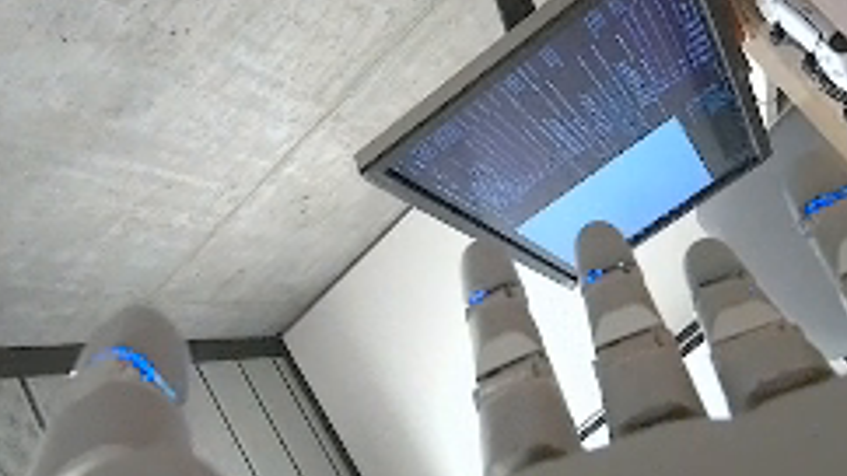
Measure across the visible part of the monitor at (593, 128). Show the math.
Physical size ~ 36.6 cm
Edges: (469, 231), (729, 18)
Apparent size = sqrt((729 - 469)**2 + (231 - 18)**2) = 336 px
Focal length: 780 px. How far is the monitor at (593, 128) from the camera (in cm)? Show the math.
Distance from the camera = focal length * physical size / apparent size = 780 * 36.6 / 336 = 85.0 cm
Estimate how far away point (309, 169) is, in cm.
207.5
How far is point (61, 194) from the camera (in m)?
1.567
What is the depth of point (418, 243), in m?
2.655
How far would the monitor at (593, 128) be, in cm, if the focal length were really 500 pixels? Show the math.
Distance from the camera = focal length * physical size / apparent size = 500 * 36.6 / 336 = 54.5 cm
